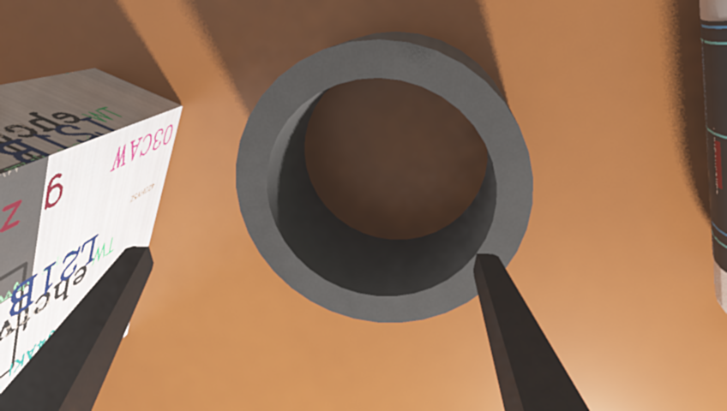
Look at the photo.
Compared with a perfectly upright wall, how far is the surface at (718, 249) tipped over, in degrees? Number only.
3
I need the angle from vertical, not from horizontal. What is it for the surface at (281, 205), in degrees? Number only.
0
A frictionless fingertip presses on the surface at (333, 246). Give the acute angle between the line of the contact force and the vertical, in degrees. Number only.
90
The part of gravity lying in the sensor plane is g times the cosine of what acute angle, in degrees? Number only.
67
